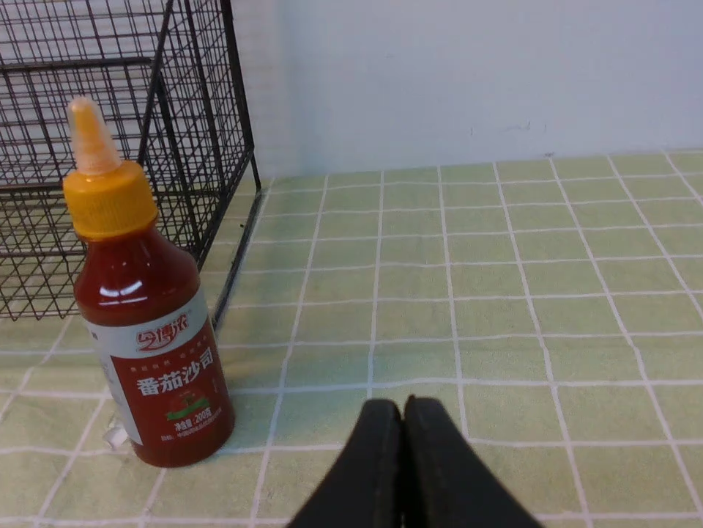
How far away does the spot at pixel [79, 362] sit from the point where this was shot? In m, please. Return JSON. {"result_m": 0.389}
From this vantage point, how far off is the pointed nozzle at [94, 138]? In m, please. Return JSON. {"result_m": 0.254}
The spot at pixel [647, 501] — depth? In m, please. Return JSON. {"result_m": 0.284}
From the camera, how far is the spot at pixel [599, 362]? In m, please. Return JSON. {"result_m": 0.359}
What distance separates the spot at pixel [365, 261] from the camera? In m, please. Return JSON. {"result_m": 0.459}
For this image, determine the depth of the spot at pixel [277, 182]. In m, please. Return JSON. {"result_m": 0.571}
Could you estimate how far the spot at pixel [348, 488] is from the camera? In m, please. Return JSON. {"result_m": 0.077}
